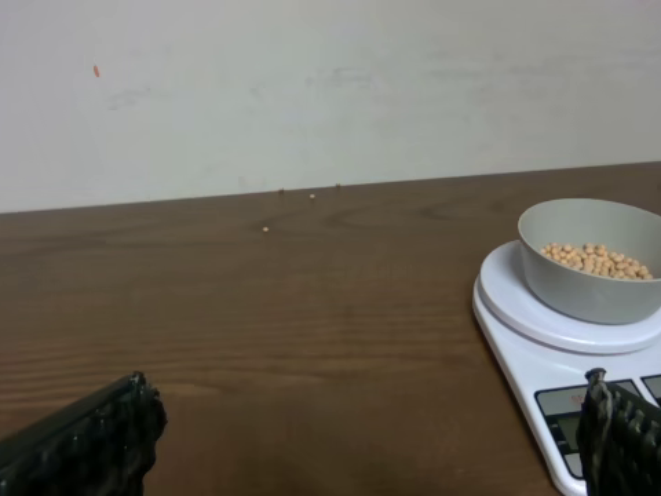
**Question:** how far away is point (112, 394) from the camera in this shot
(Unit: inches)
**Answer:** 3.4

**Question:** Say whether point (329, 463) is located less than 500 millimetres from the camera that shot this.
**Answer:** Yes

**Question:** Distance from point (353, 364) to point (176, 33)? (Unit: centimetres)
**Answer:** 42.5

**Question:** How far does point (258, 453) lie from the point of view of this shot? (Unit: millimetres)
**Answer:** 277

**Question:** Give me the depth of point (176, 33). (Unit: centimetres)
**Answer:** 52.4

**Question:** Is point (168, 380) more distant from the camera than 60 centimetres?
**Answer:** No

